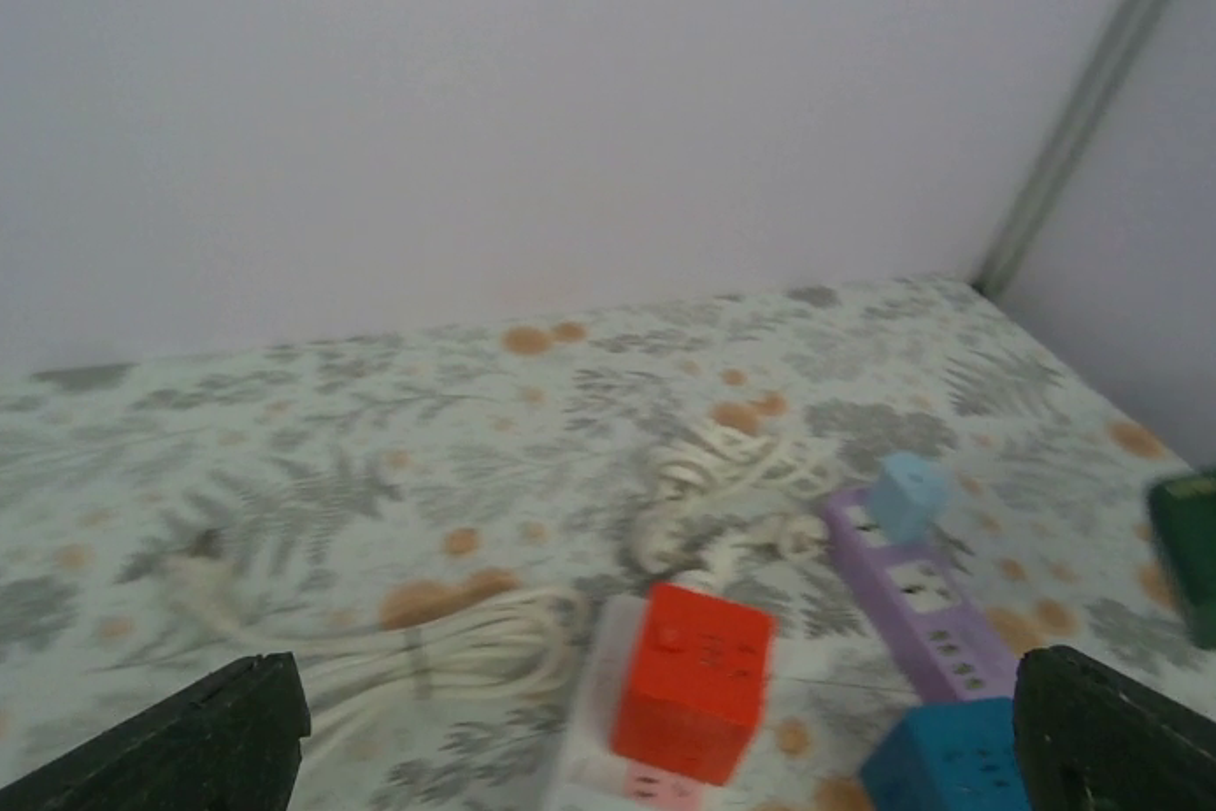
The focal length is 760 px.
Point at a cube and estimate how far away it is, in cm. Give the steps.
Pixel: (688, 715)
Endpoints: (673, 771), (722, 599)
Size in pixels = sqrt((722 - 673)^2 + (771 - 599)^2) = 179 px
True size: about 8.0 cm
Depth = focal length * true size / size in pixels = 760 * 8.0 / 179 = 34.0 cm
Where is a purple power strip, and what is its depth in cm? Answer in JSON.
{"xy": [953, 657], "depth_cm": 42.3}
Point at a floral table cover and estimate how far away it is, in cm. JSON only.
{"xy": [404, 466], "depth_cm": 50.2}
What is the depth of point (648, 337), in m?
0.655
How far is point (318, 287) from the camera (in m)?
0.551
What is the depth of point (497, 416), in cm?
55.0
